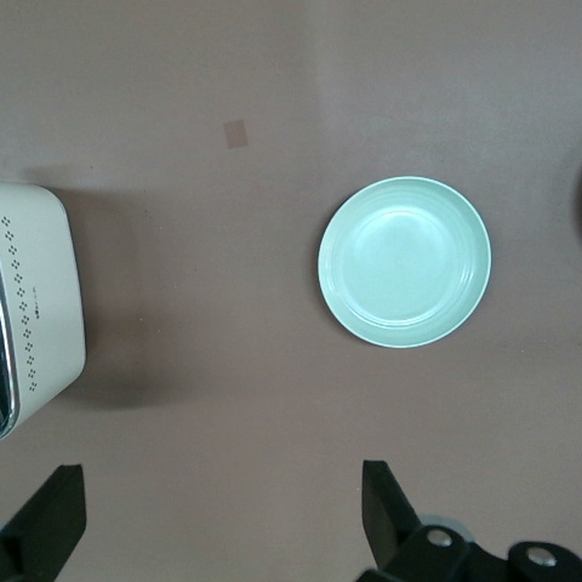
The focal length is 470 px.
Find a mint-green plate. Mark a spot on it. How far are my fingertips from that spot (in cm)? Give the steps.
Where the fingertips would meet: at (226, 473), depth ≈ 16.4 cm
Mint-green plate: at (404, 249), depth ≈ 55.9 cm
Forward = object depth − fingertip depth = 55.9 − 16.4 = 39.5 cm
Right of the fingertips ≈ 18.7 cm
Down from the fingertips ≈ -11.8 cm
Distance = √(forward² + right² + down²) = √(39.5² + 18.7² + (-11.8)²) = 45.3 cm
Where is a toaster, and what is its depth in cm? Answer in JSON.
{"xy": [5, 229], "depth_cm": 42.6}
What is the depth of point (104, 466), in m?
0.626
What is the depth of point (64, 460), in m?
0.626
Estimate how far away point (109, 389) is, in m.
0.607
